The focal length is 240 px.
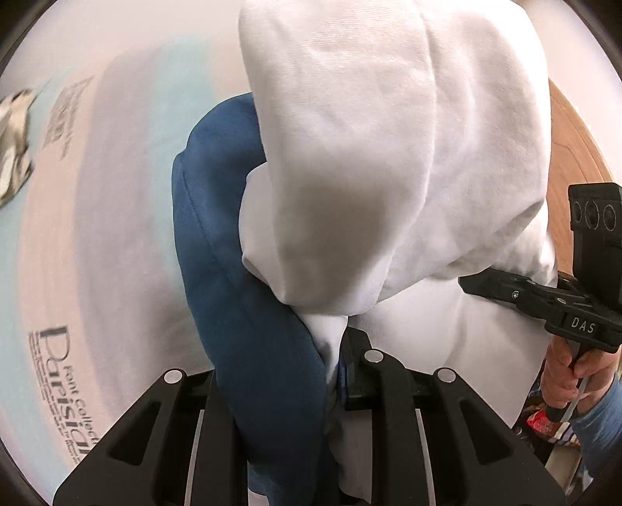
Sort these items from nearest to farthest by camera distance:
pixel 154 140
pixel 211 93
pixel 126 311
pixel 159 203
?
pixel 126 311
pixel 159 203
pixel 154 140
pixel 211 93

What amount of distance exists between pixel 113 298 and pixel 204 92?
0.458 m

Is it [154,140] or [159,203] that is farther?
[154,140]

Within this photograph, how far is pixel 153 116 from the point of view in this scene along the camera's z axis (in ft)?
1.149

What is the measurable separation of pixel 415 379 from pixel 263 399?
5.2 centimetres

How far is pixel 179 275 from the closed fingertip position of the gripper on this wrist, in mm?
218

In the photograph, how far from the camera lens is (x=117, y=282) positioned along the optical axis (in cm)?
23.3

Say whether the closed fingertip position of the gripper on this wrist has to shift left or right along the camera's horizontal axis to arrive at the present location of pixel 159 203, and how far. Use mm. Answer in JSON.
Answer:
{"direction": "left", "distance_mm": 209}

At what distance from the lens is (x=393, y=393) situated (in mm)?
60

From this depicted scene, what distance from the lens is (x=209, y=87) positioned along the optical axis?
1.371 feet

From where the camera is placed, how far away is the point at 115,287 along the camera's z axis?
23.0cm

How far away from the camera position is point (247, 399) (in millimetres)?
62

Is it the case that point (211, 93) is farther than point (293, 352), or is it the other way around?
point (211, 93)

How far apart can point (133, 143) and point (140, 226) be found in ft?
0.656

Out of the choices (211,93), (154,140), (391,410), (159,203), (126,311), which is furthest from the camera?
(211,93)

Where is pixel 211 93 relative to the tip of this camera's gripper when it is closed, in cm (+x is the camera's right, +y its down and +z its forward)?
(-21.6, -40.0, 28.4)

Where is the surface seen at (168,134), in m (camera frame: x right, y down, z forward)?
(-0.259, -0.227, 0.352)

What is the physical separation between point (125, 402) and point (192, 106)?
1.730ft

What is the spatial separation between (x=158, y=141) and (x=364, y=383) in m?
0.470

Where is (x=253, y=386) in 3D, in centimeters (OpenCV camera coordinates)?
(-1.7, 3.9, 6.4)

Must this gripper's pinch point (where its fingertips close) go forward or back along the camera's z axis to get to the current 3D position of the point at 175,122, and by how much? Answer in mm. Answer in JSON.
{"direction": "forward", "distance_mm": 234}

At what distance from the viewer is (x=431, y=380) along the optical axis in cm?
6.7

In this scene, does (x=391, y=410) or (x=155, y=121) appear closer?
(x=391, y=410)

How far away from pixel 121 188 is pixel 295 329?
38.9 cm

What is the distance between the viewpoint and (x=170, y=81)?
38.3 centimetres

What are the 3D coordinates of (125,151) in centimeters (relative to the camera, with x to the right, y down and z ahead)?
(-32.8, -18.9, 30.9)

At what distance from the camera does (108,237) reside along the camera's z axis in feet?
0.788
